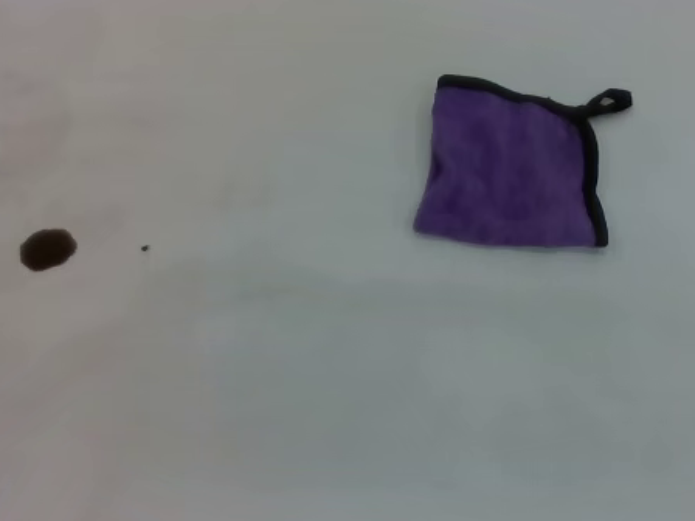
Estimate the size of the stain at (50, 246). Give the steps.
Real span ≈ 3.1 cm
Opposite edges: (22, 261), (71, 236)
Span in pixels = √((71 − 22)² + (261 − 236)²) = 55 px
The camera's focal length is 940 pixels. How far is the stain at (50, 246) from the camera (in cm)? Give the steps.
Distance = focal length × real span / span in pixels = 940 × 3.1 / 55 = 53.0 cm
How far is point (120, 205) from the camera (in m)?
0.573
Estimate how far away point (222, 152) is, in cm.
59.6
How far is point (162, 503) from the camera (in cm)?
48.4
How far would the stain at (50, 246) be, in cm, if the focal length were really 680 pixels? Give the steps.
Distance = focal length × real span / span in pixels = 680 × 3.1 / 55 = 38.3 cm
